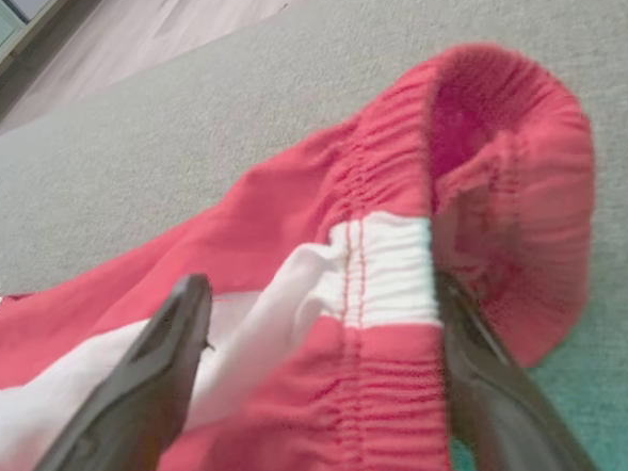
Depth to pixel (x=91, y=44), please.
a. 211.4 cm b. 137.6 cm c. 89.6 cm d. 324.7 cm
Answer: a. 211.4 cm
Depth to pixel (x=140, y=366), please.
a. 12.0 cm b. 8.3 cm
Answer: b. 8.3 cm
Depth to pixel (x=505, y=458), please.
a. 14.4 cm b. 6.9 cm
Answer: b. 6.9 cm
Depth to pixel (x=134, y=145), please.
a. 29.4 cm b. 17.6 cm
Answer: a. 29.4 cm
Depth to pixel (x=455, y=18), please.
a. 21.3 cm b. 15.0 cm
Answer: a. 21.3 cm
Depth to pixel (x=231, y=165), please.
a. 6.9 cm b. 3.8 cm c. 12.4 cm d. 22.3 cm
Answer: d. 22.3 cm
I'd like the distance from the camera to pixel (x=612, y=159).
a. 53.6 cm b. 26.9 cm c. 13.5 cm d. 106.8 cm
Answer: c. 13.5 cm
